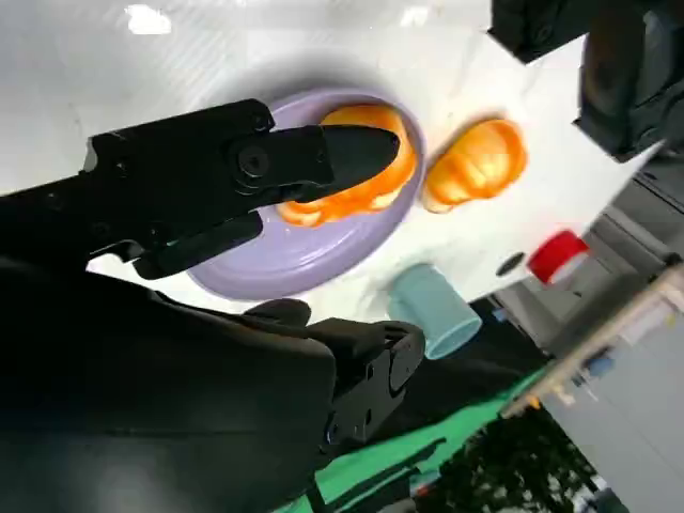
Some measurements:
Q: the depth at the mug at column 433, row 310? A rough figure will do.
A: 0.5 m, roughly.
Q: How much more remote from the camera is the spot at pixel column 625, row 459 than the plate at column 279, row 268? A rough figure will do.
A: Around 1.6 m, I think.
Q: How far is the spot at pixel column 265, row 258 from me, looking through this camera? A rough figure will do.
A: Around 0.3 m.
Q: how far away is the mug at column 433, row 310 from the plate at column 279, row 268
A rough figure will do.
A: Around 0.2 m, point to point.
